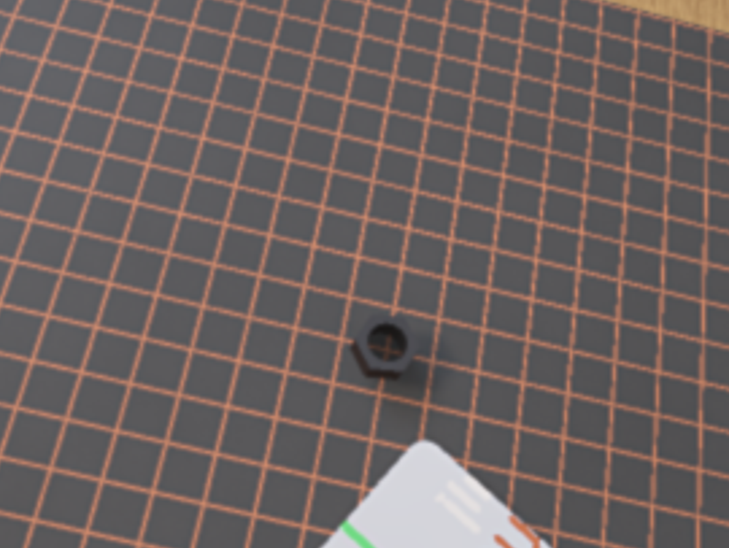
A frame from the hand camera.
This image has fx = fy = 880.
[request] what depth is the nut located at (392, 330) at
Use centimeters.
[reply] 15.0
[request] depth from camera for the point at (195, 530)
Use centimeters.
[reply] 13.3
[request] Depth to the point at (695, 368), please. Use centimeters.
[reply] 16.2
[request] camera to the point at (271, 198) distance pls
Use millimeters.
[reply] 159
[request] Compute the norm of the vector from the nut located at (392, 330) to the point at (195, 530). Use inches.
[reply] 1.8
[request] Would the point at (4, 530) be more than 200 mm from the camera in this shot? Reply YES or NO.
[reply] NO
